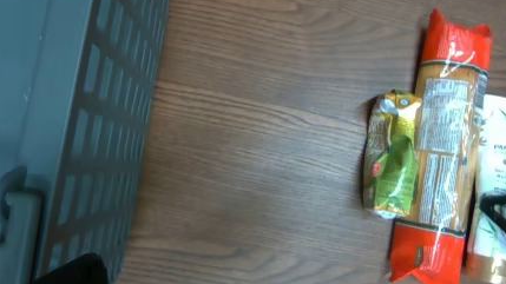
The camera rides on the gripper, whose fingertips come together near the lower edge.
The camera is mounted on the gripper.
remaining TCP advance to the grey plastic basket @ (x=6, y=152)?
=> I'd say 27.8 cm.
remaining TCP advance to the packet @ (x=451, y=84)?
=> I'd say 32.9 cm.
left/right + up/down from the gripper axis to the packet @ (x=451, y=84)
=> To line the gripper up with the packet @ (x=451, y=84) in its own frame, it should move 16.0 cm right and 5.6 cm down.
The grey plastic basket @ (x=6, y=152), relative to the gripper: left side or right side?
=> I'm going with left.
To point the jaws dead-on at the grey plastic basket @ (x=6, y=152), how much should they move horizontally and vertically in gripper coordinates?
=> The gripper should go 31.0 cm left and 11.3 cm down.
